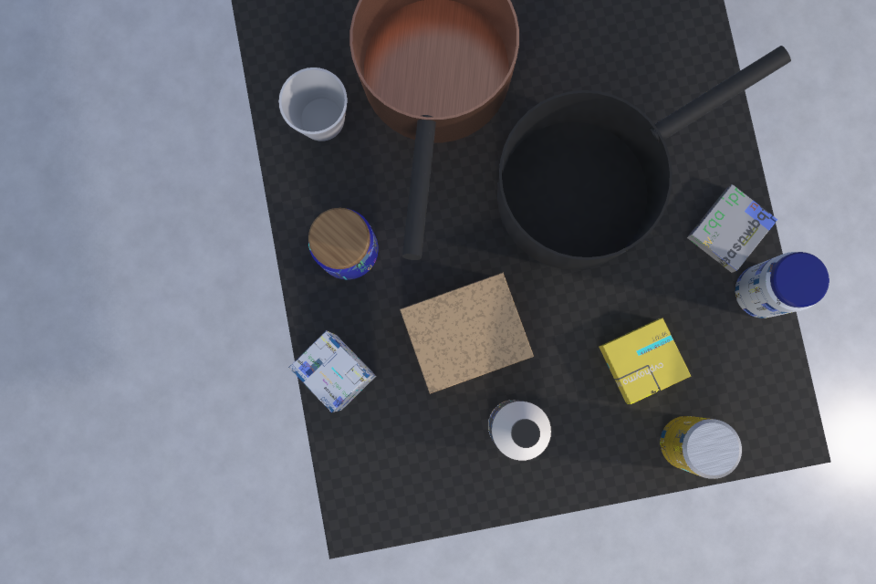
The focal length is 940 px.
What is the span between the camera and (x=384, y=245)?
1.194m

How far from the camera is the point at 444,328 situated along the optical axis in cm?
112.7

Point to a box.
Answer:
(332, 371)

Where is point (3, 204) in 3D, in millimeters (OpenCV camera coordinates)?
(-985, -197, 2121)

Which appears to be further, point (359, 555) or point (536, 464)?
point (359, 555)

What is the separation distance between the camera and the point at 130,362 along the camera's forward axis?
208.0 cm

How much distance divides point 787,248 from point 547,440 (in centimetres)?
126.9

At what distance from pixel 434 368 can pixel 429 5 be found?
475 mm

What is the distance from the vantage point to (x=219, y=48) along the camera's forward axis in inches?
84.63

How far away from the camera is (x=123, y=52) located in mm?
2152

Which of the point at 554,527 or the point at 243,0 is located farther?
the point at 554,527

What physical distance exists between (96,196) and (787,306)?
5.239 feet

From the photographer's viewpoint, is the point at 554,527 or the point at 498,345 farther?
the point at 554,527

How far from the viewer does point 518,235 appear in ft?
3.677

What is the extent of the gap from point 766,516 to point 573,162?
1.183m

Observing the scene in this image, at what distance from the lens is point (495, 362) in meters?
1.122

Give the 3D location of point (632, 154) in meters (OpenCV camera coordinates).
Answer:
(0.249, -0.176, 1.197)

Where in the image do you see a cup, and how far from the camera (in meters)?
(314,103), 1.210 meters

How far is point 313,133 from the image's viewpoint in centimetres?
113.0
